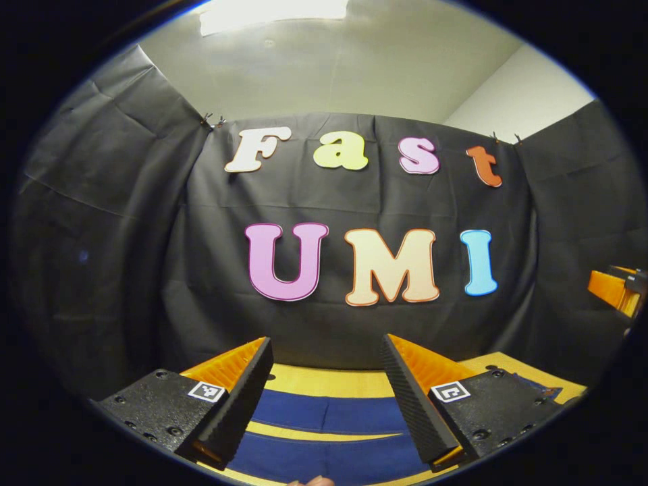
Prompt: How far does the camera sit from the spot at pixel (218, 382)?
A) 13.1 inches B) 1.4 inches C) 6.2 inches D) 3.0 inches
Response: D) 3.0 inches

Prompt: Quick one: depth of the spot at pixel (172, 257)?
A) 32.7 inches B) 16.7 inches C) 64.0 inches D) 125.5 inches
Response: A) 32.7 inches

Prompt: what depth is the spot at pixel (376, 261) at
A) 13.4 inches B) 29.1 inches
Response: B) 29.1 inches

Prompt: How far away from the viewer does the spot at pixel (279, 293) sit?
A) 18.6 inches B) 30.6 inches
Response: B) 30.6 inches

